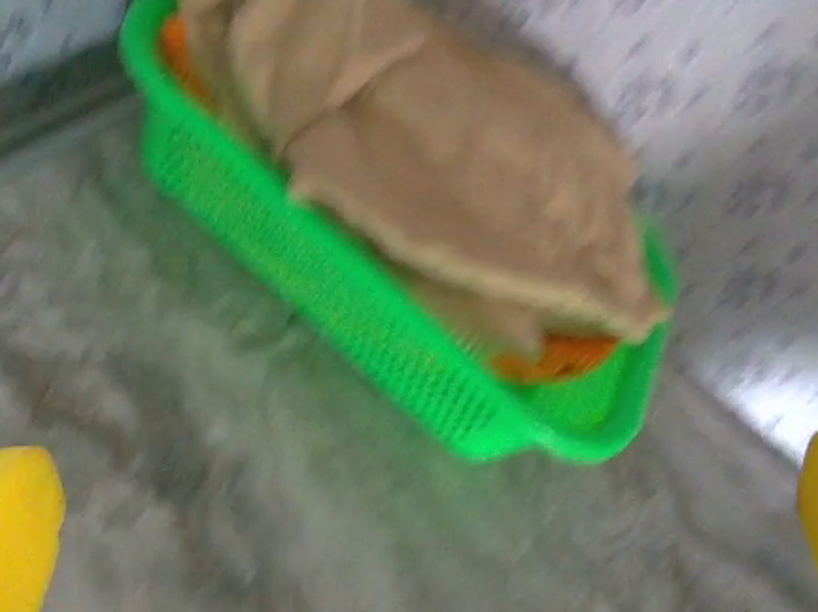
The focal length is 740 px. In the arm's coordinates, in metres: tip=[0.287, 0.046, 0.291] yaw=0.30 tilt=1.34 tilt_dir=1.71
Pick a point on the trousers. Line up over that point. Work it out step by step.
Trousers: at (443, 153)
Where the gripper would land: below the picture
Gap right in the picture ≈ 0.108 m
Gap up in the picture ≈ 0.295 m
Picture right, in the arm's axes = (cos(yaw), sin(yaw)) = (cos(0.30), sin(0.30)) = (0.955, 0.296)
Picture up, in the arm's axes = (-sin(yaw), cos(yaw)) = (-0.296, 0.955)
Move = gap right * picture right + gap up * picture up = 0.108 * (0.955, 0.296) + 0.295 * (-0.296, 0.955) = (0.016, 0.314) m
New position = tip + move = (0.287, 0.046) + (0.016, 0.314) = (0.303, 0.360) m
Length of the move = sqrt(0.016^2 + 0.314^2) = 0.314 m
Lined up before the move (within 0.02 m)? 0.314 >= 0.02, so no
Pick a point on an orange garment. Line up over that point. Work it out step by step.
Orange garment: at (556, 356)
Where the gripper would land: below the picture
Gap right in the picture ≈ 0.223 m
Gap up in the picture ≈ 0.230 m
Picture right, in the arm's axes = (cos(yaw), sin(yaw)) = (cos(0.30), sin(0.30)) = (0.955, 0.296)
Picture up, in the arm's axes = (-sin(yaw), cos(yaw)) = (-0.296, 0.955)
Move = gap right * picture right + gap up * picture up = 0.223 * (0.955, 0.296) + 0.230 * (-0.296, 0.955) = (0.145, 0.286) m
New position = tip + move = (0.287, 0.046) + (0.145, 0.286) = (0.432, 0.332) m
Length of the move = sqrt(0.145^2 + 0.286^2) = 0.321 m
Lined up before the move (within 0.02 m)? 0.321 >= 0.02, so no
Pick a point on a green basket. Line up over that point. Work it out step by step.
Green basket: at (367, 305)
Where the gripper would land: below the picture
Gap right in the picture ≈ 0.096 m
Gap up in the picture ≈ 0.217 m
Picture right, in the arm's axes = (cos(yaw), sin(yaw)) = (cos(0.30), sin(0.30)) = (0.955, 0.296)
Picture up, in the arm's axes = (-sin(yaw), cos(yaw)) = (-0.296, 0.955)
Move = gap right * picture right + gap up * picture up = 0.096 * (0.955, 0.296) + 0.217 * (-0.296, 0.955) = (0.027, 0.236) m
New position = tip + move = (0.287, 0.046) + (0.027, 0.236) = (0.314, 0.282) m
Length of the move = sqrt(0.027^2 + 0.236^2) = 0.238 m
Lined up before the move (within 0.02 m)? 0.238 >= 0.02, so no
